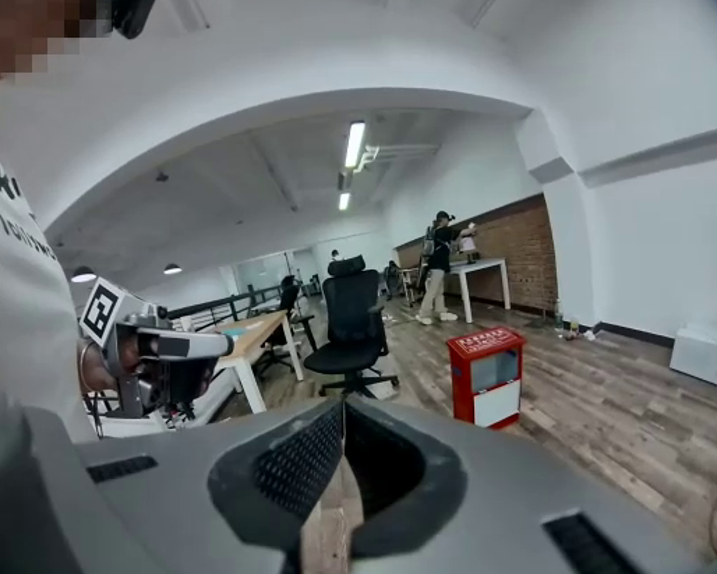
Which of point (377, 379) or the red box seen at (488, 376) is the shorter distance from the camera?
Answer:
the red box seen at (488, 376)
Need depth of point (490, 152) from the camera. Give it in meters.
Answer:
2.28 m
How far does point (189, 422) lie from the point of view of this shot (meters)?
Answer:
1.23 m
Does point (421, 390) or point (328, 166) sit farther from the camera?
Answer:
point (328, 166)
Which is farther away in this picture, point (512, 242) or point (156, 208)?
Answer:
point (156, 208)
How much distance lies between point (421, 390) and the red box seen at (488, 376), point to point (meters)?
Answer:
0.58 m
